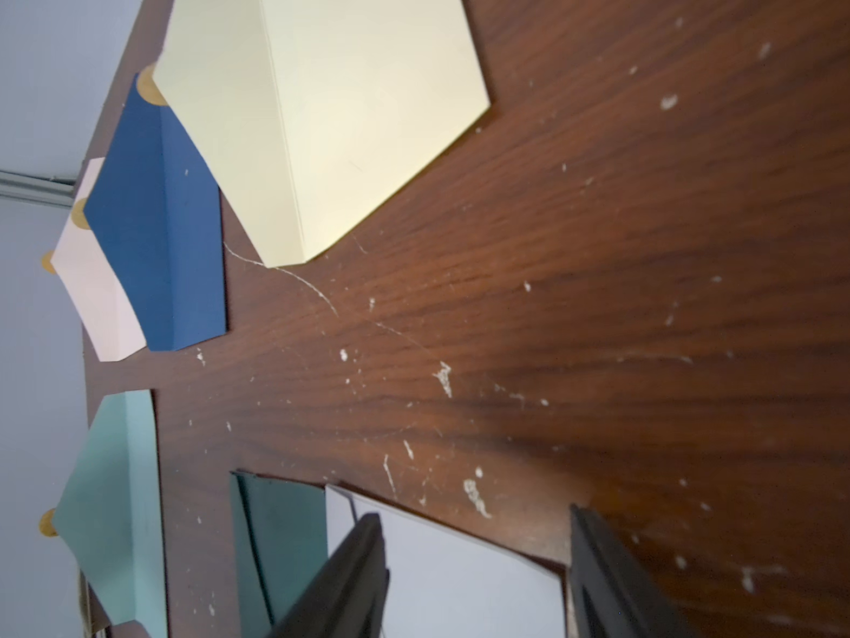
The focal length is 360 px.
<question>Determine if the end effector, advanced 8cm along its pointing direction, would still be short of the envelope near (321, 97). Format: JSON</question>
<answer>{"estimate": true}</answer>
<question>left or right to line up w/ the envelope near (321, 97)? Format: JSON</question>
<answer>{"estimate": "left"}</answer>
